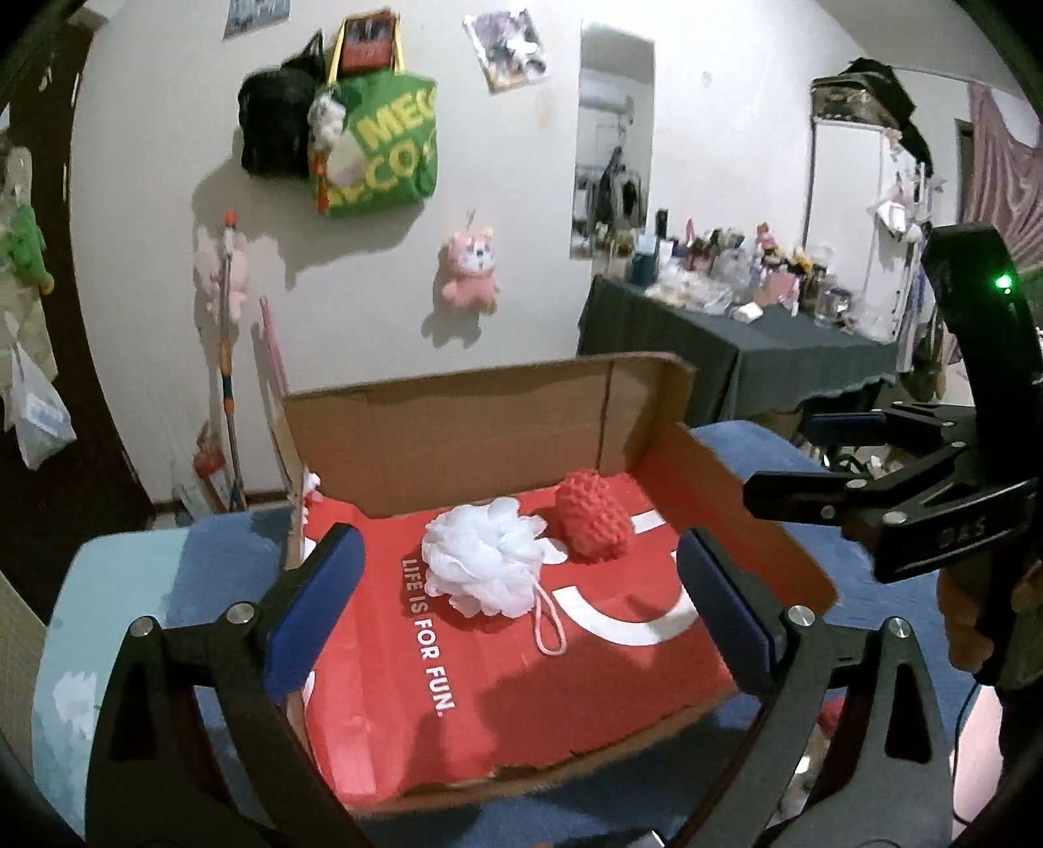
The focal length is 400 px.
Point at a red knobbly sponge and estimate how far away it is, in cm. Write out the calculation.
Position in the image: (592, 516)
Edge pixels: (563, 524), (621, 506)
Apparent span = √((621 − 563)² + (524 − 506)²) = 61 px
Real span ≈ 5.1 cm
Depth = focal length × real span ÷ apparent span = 400 × 5.1 ÷ 61 = 33.4 cm
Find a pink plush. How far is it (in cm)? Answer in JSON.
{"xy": [470, 268], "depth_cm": 105.6}
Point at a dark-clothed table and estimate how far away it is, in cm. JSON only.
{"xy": [736, 352], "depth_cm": 75.9}
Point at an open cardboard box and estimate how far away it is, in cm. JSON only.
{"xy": [487, 429], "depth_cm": 34.1}
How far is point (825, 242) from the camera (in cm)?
135.9
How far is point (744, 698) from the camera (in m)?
0.20
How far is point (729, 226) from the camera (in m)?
1.35
